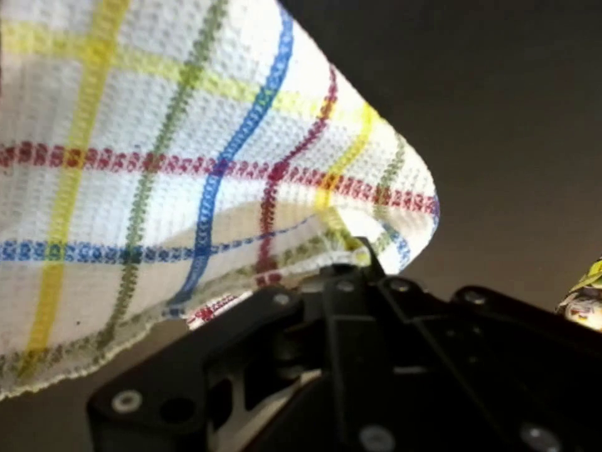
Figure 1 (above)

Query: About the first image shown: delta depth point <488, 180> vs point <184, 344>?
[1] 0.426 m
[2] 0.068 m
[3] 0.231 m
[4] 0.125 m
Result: 3
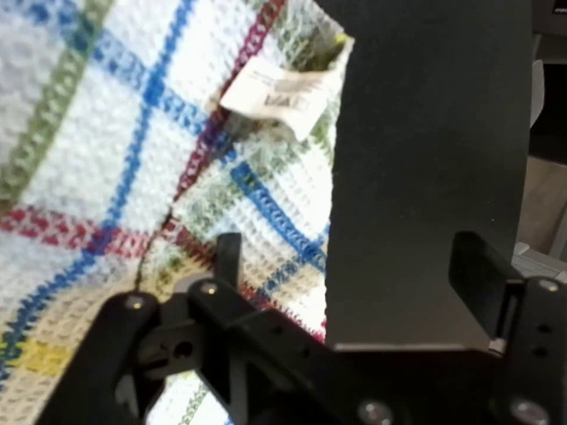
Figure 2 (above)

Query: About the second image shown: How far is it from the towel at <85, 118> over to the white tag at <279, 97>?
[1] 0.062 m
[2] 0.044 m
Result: 1
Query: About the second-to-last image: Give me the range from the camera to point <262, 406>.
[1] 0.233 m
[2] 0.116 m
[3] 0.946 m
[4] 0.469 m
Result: 2
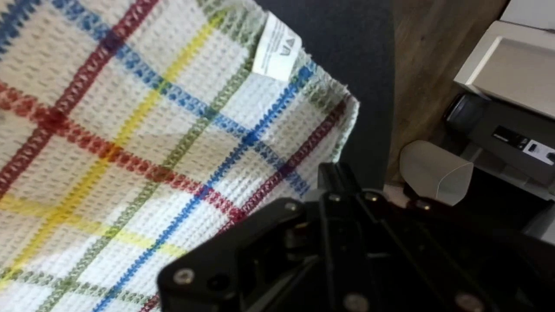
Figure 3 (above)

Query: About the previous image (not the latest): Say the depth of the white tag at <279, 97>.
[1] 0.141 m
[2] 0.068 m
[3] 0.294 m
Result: 1
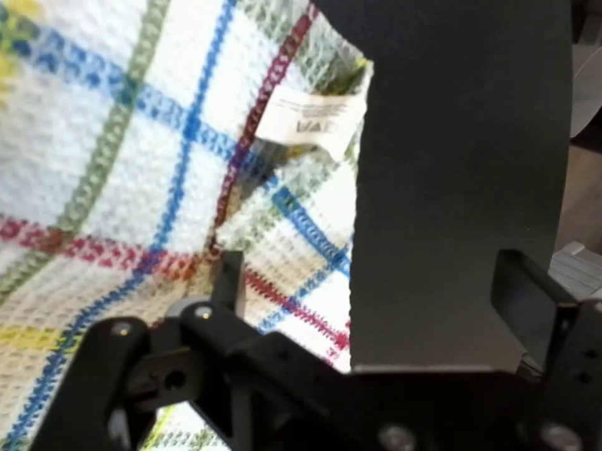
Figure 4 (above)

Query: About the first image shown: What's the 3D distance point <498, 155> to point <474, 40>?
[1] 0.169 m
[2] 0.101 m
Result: 2
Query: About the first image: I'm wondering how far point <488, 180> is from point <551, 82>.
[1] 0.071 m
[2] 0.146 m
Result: 1
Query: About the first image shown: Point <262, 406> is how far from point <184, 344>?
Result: 0.029 m
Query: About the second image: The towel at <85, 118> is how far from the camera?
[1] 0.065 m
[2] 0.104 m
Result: 2
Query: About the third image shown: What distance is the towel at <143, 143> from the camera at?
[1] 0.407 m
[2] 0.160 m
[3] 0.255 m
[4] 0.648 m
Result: 2
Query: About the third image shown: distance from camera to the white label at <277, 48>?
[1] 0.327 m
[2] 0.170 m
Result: 2
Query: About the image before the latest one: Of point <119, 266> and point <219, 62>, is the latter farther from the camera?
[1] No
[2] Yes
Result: 1
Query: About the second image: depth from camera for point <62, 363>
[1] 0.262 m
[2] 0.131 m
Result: 2
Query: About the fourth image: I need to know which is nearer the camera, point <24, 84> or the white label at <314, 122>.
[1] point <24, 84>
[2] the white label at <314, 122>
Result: 1
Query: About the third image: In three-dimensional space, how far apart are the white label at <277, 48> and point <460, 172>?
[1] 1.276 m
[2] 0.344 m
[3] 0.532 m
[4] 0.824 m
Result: 1
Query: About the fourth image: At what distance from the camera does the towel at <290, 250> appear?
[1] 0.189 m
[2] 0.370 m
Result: 1
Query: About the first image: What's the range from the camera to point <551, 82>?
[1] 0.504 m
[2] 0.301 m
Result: 2
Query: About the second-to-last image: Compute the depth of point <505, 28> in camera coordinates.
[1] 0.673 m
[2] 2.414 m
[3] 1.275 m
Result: 3
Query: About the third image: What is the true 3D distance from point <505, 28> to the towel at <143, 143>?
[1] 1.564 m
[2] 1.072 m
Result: 1
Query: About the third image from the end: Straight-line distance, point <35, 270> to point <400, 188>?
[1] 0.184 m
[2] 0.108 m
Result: 1
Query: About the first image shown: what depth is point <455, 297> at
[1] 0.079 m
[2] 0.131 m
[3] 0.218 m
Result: 2
